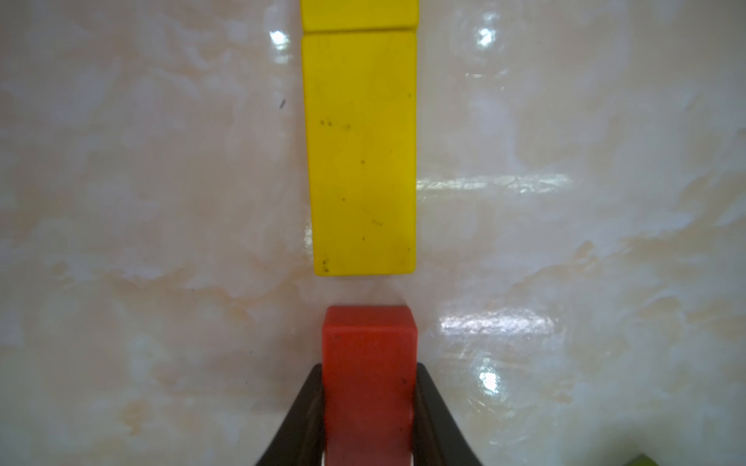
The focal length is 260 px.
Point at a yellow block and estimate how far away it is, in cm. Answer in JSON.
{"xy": [358, 66], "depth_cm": 6.7}
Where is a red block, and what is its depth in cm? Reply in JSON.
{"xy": [369, 360], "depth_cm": 8.0}
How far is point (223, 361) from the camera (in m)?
0.097
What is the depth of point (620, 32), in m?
0.078
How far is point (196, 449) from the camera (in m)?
0.104
